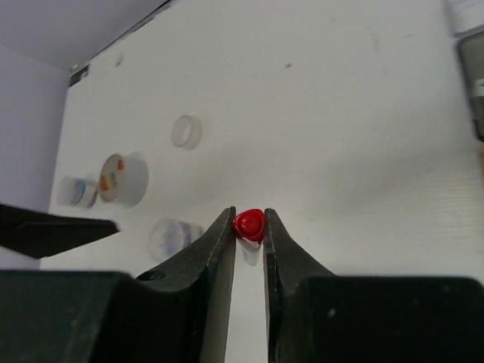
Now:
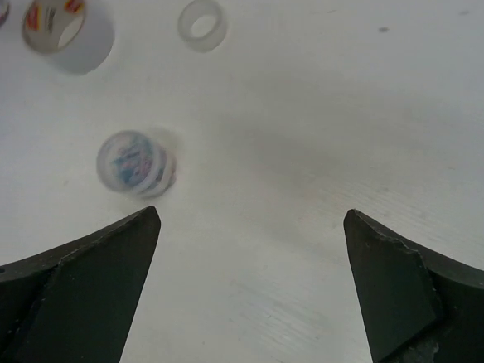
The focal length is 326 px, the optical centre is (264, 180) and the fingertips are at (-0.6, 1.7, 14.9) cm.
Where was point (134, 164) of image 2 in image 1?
[172, 241]
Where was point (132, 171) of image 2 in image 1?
[172, 246]
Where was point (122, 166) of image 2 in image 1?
[167, 246]
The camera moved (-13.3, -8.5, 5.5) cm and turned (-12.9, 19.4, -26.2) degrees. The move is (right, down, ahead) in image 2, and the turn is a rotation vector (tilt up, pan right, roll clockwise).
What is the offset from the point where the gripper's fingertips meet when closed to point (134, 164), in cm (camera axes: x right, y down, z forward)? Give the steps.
Same point in image 1: (172, 241)
Lens distortion: small
Without the rotation = (172, 241) rotated by (12.9, -19.4, 26.2) degrees = (34, 90)
Shift in x = 34 - 134 = -100 px
Pixels from centre = 34 - 264 = -230 px
Depth = (focal length * move right - pixels from centre * move ahead) / shift = (326 * (-13.3) - (-230) * 5.5) / (-100) = (-4335.8 - (-1265)) / (-100) = -3070.8 / (-100) = 30.7 cm
Right of the camera = (x - centre x) * depth / focal length = (134 - 264) * 30.7 / 326 = -12.2 cm
Down from the camera = (y - centre y) * depth / focal length = (164 - 180) * 30.7 / 326 = -1.5 cm
From the fingertips = (right, down, depth) - fingertips = (-12.2, -1.5, 30.7) - (-0.6, 1.7, 14.9) = (-11.6, -3.2, 15.8) cm
Between the fingers? no
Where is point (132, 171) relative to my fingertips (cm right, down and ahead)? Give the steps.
Same point in image 1: (172, 246)
Lens distortion: small
Without the rotation = (172, 246) rotated by (12.9, -19.4, 26.2) degrees = (32, 95)
Shift in x = 32 - 132 = -100 px
Pixels from centre = 32 - 264 = -232 px
Depth = (focal length * move right - pixels from centre * move ahead) / shift = (326 * (-13.3) - (-232) * 5.5) / (-100) = (-4335.8 - (-1276)) / (-100) = -3059.8 / (-100) = 30.6 cm
Right of the camera = (x - centre x) * depth / focal length = (132 - 264) * 30.6 / 326 = -12.4 cm
Down from the camera = (y - centre y) * depth / focal length = (171 - 180) * 30.6 / 326 = -0.8 cm
From the fingertips = (right, down, depth) - fingertips = (-12.4, -0.8, 30.6) - (-0.6, 1.7, 14.9) = (-11.8, -2.5, 15.7) cm
Between the fingers? no
